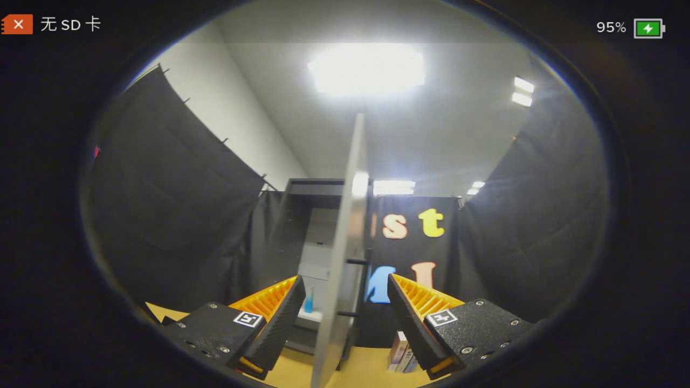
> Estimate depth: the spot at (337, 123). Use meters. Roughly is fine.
Somewhere near 2.12 m.
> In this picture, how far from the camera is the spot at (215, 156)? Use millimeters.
About 1057 mm from the camera.
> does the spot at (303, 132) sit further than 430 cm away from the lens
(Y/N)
N
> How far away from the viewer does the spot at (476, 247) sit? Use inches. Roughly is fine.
It's roughly 39 in from the lens.
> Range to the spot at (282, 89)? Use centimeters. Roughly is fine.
Somewhere near 171 cm.
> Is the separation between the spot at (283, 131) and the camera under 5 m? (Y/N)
Y
